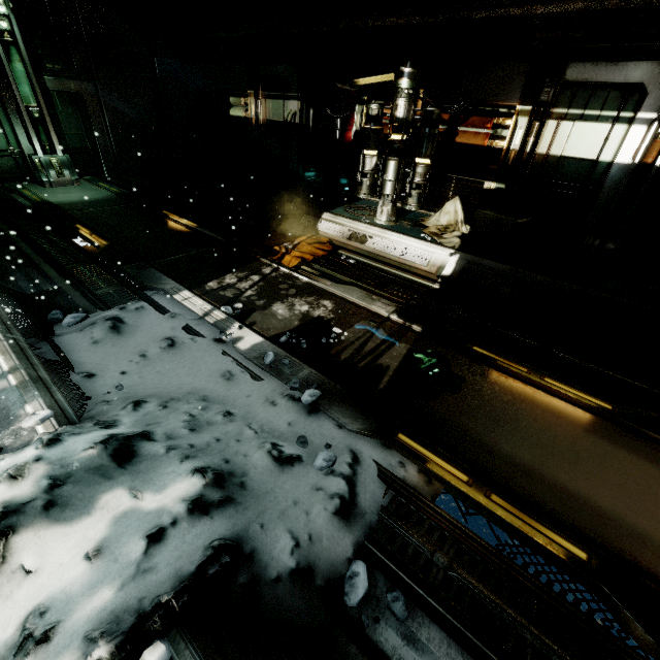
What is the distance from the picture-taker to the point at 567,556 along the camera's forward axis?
206cm

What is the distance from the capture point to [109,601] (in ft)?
4.26

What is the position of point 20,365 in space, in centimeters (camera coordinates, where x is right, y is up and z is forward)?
(-241, -28, 256)

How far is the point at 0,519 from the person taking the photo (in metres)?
1.42

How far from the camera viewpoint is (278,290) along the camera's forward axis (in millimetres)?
4820

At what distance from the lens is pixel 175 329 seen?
3775mm

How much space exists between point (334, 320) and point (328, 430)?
1784 mm

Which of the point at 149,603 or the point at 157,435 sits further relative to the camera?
the point at 157,435

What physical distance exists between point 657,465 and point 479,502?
1.71 metres

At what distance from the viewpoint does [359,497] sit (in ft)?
7.34

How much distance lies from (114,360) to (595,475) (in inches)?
169

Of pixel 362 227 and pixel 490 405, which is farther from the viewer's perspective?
pixel 362 227

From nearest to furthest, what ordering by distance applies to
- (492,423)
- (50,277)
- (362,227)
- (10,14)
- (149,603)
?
(149,603)
(492,423)
(50,277)
(362,227)
(10,14)

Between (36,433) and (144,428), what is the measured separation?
23.9 inches

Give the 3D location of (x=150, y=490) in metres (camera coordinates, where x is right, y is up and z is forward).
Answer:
(-0.98, -0.87, 1.79)

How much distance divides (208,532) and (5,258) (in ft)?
19.5

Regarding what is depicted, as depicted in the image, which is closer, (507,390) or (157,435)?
(157,435)

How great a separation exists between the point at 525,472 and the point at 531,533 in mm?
518

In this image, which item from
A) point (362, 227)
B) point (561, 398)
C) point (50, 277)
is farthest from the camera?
point (362, 227)

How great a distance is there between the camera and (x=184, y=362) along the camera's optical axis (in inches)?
130

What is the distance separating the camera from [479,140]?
20.4 ft

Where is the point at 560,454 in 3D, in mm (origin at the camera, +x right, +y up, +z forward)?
(1919, -1035, 2748)

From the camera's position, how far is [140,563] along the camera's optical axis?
1449 mm
